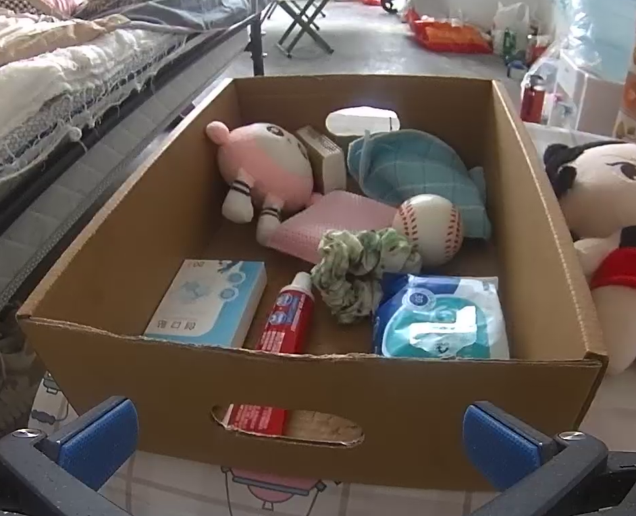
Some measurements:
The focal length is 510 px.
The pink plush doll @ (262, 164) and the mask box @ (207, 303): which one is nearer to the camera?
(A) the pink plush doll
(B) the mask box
B

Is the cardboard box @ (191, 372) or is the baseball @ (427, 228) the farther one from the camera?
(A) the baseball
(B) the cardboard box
A

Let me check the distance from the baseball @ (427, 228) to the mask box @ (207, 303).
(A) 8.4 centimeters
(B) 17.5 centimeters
B

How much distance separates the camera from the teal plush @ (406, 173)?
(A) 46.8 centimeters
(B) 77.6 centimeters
A

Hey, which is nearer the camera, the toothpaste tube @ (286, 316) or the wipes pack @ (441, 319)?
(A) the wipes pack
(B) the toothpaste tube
A

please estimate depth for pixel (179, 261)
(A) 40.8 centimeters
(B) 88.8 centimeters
A

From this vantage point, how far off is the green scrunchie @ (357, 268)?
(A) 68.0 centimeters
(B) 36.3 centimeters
B

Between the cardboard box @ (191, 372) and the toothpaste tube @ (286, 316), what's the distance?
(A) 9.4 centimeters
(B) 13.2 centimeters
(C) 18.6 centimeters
B

